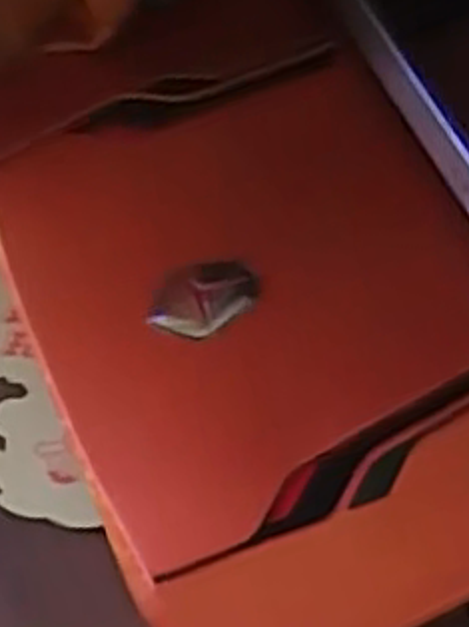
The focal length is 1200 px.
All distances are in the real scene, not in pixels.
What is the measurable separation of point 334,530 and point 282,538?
2.4cm

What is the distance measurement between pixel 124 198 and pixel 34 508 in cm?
17.7

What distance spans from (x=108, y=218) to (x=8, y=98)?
10.7 cm

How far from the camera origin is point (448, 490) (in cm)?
55.0

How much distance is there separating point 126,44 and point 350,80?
5.77 inches

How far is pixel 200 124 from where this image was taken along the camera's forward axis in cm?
66.8

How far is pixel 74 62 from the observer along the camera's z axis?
0.711 meters

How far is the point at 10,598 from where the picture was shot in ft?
1.941

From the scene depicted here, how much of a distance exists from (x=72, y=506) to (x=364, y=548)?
152 millimetres

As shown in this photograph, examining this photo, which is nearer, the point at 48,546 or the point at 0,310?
the point at 48,546

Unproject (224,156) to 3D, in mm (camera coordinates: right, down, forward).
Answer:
(-5, -86, 660)

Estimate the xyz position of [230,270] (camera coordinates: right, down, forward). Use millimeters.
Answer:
(-2, -22, 615)

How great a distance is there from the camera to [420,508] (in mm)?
547

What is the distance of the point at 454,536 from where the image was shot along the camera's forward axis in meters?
0.542

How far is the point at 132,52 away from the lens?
2.362ft

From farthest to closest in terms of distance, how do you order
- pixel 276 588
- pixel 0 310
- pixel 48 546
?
pixel 0 310, pixel 48 546, pixel 276 588

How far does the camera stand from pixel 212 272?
0.617 meters

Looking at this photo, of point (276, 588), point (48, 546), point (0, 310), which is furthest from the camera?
point (0, 310)

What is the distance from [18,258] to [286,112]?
0.552ft

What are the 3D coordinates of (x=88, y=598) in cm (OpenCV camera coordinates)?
(-7.0, 13.7, 58.2)

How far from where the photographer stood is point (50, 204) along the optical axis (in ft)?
2.216
